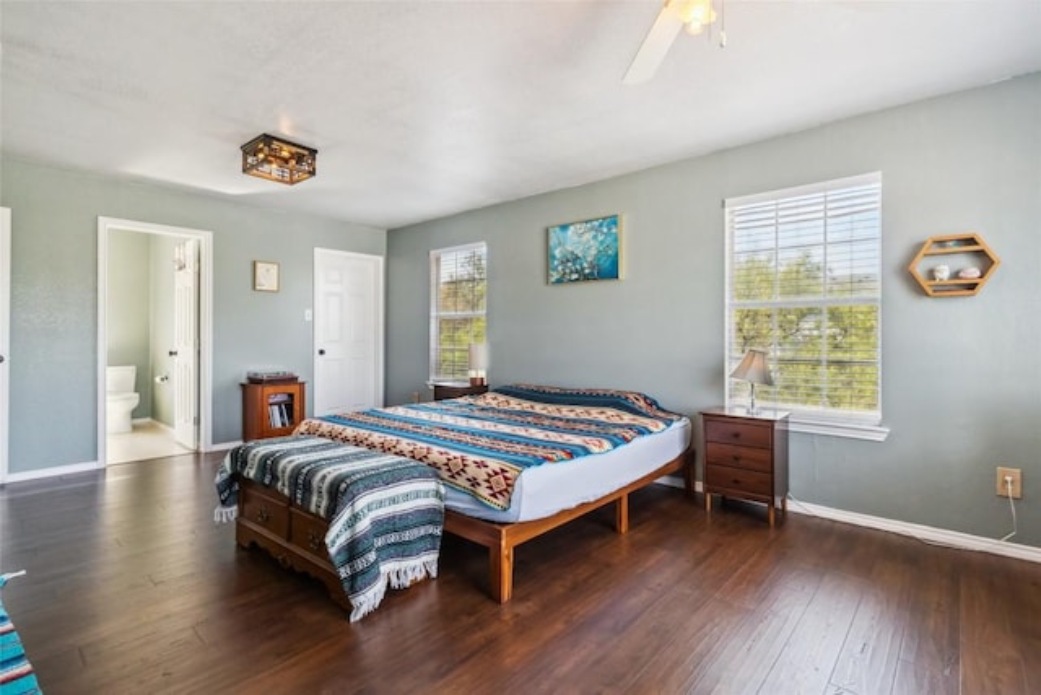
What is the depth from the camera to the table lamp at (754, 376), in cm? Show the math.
Edges: (755, 348), (750, 412)
True size across the line of sight ≈ 39.1 cm
Size in pixels = sqrt((755 - 750)^2 + (412 - 348)^2) = 64 px
Focal length ≈ 510 px
Distance from the camera = focal length * true size / size in pixels = 510 * 39.1 / 64 = 311.6 cm
